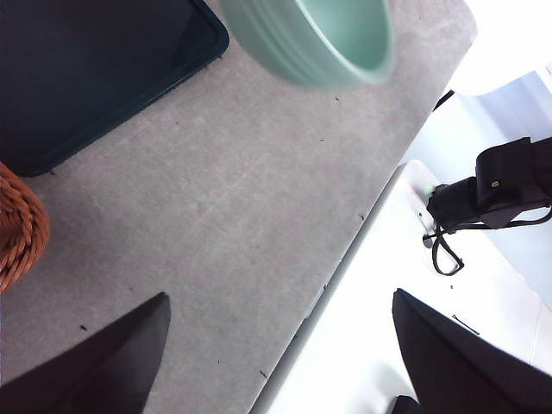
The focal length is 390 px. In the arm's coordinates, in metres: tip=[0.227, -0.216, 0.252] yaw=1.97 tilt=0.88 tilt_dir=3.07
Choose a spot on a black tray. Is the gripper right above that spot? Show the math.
Black tray: at (85, 77)
Spot straight below the gripper: (145, 346)
Gap right in the image ≈ -0.082 m
Gap up in the image ≈ 0.216 m
Image right, in the arm's axes = (cos(yaw), sin(yaw)) = (cos(1.97), sin(1.97)) = (-0.389, 0.921)
Image up, in the arm's axes = (-sin(yaw), cos(yaw)) = (-0.921, -0.389)
Move = gap right × image right + gap up × image up = -0.082 × (-0.389, 0.921) + 0.216 × (-0.921, -0.389) = (-0.167, -0.160) m
Goal = tip + move = (0.227, -0.216) + (-0.167, -0.160) = (0.060, -0.376) m
Length of the move = √((-0.167)² + (-0.160)²) = 0.231 m
Lined up (within 0.02 m)? 0.231 ≥ 0.02, so no
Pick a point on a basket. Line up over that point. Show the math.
Basket: at (16, 228)
Spot straight below the gripper: (145, 346)
Gap right in the image ≈ -0.097 m
Gap up in the image ≈ 0.064 m
Image right, in the arm's axes = (cos(yaw), sin(yaw)) = (cos(1.97), sin(1.97)) = (-0.389, 0.921)
Image up, in the arm's axes = (-sin(yaw), cos(yaw)) = (-0.921, -0.389)
Move = gap right × image right + gap up × image up = -0.097 × (-0.389, 0.921) + 0.064 × (-0.921, -0.389) = (-0.021, -0.114) m
Goal = tip + move = (0.227, -0.216) + (-0.021, -0.114) = (0.206, -0.330) m
Length of the move = √((-0.021)² + (-0.114)²) = 0.116 m
Lined up to begin with (within 0.02 m)? 0.116 ≥ 0.02, so no
